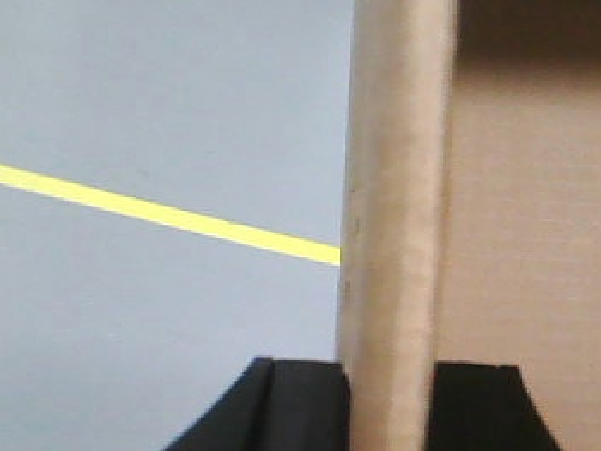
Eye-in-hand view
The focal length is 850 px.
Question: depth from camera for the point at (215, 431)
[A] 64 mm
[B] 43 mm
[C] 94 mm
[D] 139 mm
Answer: [C]

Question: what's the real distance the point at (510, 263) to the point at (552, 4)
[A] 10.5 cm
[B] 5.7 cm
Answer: [A]

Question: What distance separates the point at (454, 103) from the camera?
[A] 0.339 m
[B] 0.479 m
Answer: [A]

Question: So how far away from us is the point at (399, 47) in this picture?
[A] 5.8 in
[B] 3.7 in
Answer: [B]

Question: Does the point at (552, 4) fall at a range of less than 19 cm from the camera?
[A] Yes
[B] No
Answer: [B]

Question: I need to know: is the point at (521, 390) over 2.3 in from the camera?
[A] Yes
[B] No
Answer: [A]

